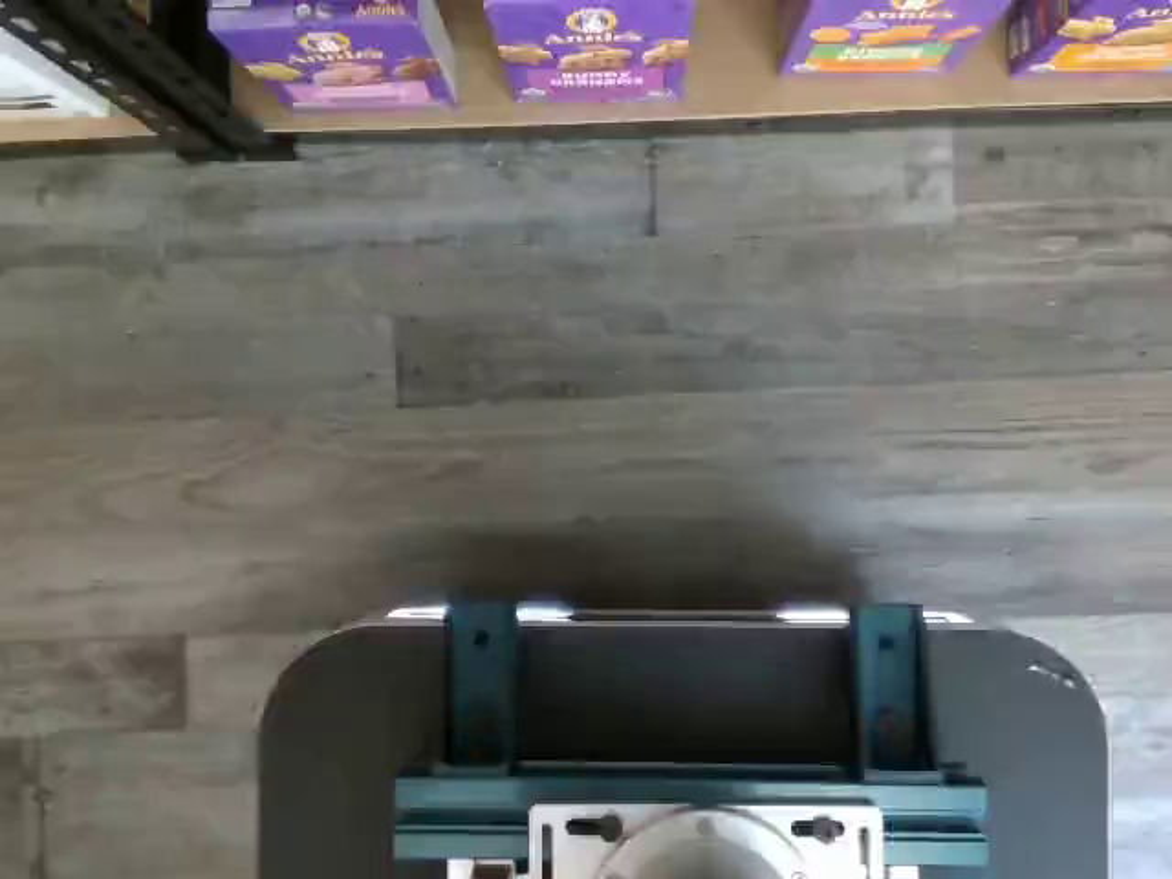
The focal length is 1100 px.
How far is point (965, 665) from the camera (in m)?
0.660
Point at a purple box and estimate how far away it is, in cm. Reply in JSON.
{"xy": [619, 50], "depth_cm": 79.9}
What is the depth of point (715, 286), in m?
0.985
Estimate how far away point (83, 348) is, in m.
1.001
